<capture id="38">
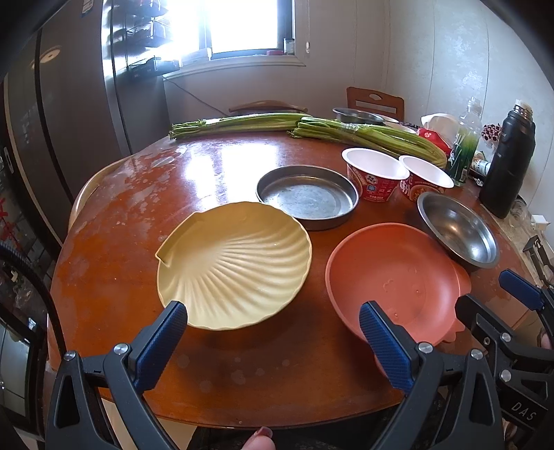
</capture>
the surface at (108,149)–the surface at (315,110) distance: 126.0 centimetres
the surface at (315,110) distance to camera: 123.2 centimetres
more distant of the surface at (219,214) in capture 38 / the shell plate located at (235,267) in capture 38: the surface at (219,214) in capture 38
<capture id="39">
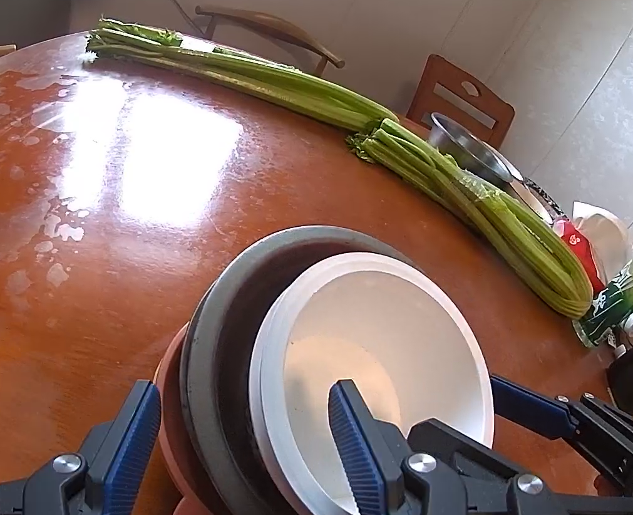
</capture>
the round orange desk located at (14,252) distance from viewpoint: 16.6 centimetres
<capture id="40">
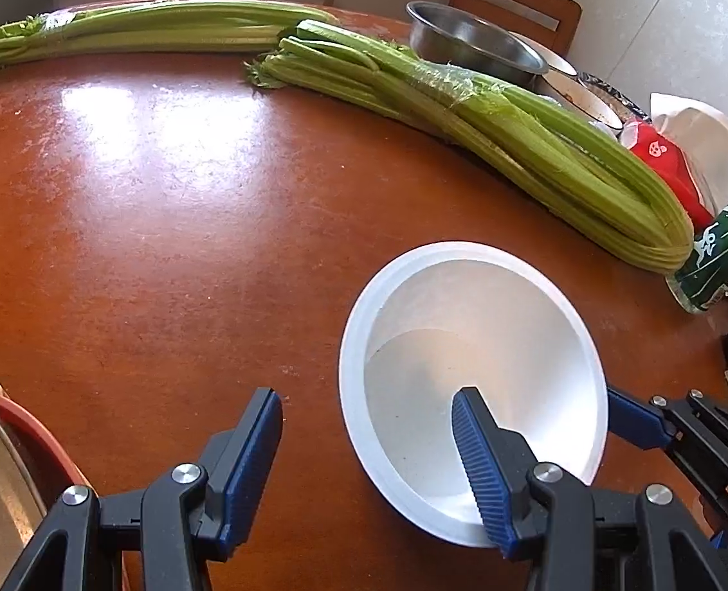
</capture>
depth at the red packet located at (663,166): 28.5 centimetres
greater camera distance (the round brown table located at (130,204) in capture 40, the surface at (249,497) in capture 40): the round brown table located at (130,204) in capture 40
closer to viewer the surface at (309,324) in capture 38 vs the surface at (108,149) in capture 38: the surface at (309,324) in capture 38
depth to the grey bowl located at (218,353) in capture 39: 11.8 centimetres
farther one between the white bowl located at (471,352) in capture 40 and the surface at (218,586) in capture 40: the white bowl located at (471,352) in capture 40
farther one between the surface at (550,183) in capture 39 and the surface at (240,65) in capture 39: the surface at (550,183) in capture 39
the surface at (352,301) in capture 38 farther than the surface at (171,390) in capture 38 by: 5.0 centimetres
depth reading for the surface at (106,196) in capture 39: 22.9 centimetres
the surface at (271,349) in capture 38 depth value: 15.1 centimetres
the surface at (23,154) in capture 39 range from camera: 21.6 centimetres
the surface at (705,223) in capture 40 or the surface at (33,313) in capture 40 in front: the surface at (33,313) in capture 40
